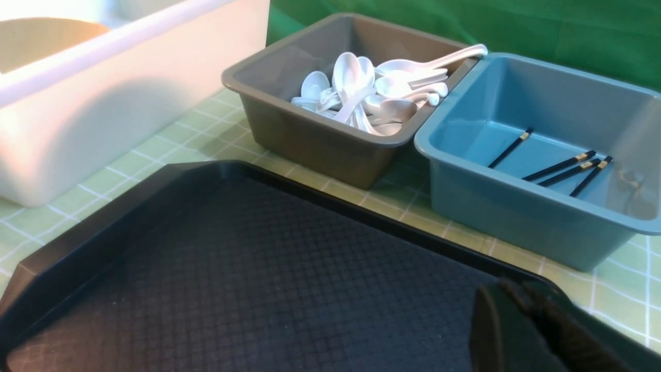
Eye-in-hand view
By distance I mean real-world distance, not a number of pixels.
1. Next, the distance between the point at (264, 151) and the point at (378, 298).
24.8 cm
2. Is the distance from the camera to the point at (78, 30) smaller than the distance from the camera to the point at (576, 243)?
no
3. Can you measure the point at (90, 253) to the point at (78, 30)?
31.7 cm
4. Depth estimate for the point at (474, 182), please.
42.3 cm
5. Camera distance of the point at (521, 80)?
59.8 cm
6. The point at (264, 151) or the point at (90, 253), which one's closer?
the point at (90, 253)
